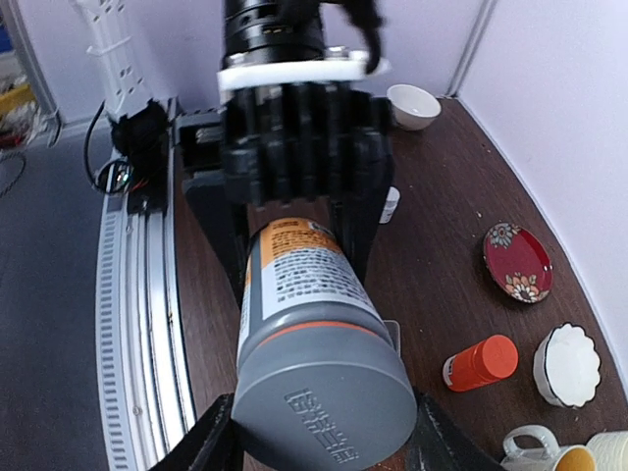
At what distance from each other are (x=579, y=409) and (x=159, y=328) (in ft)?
2.182

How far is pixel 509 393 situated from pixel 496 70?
0.707m

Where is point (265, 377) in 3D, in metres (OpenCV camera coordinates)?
(-0.013, 0.034, 0.073)

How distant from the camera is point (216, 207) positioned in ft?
0.439

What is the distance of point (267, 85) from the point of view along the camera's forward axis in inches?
4.72

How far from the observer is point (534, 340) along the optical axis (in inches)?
17.47

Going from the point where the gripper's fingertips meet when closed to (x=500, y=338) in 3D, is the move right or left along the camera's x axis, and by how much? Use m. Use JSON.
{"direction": "right", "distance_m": 0.208}

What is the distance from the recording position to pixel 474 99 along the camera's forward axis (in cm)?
76.7

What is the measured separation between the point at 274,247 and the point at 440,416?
0.288 feet

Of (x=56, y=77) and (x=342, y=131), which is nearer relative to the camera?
(x=342, y=131)

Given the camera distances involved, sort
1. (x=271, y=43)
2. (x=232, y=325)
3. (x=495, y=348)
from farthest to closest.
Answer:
(x=232, y=325) > (x=495, y=348) > (x=271, y=43)

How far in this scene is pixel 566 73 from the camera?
0.484 metres

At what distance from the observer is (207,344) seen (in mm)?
394

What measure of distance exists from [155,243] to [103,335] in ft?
0.517

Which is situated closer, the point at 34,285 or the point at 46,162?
the point at 34,285

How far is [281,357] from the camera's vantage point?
0.077m

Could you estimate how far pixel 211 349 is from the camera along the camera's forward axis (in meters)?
0.391

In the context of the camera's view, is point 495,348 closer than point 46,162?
Yes

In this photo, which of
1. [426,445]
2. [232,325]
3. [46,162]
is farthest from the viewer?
[46,162]

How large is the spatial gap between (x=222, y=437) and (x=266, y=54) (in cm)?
14.5

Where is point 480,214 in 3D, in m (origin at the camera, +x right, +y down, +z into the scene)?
(0.302, -0.034, 0.572)

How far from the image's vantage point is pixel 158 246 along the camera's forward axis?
45.8 centimetres

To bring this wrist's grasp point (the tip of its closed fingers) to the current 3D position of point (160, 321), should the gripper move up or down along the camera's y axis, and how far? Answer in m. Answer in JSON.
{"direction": "down", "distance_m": 0.064}

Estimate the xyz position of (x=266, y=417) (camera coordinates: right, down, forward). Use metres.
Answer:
(-0.013, 0.047, 0.076)

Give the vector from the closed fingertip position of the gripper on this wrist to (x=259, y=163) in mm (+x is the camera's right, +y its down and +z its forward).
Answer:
(-25, -82, 37)

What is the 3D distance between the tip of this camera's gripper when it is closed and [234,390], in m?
0.325

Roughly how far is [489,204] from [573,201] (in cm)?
19.5
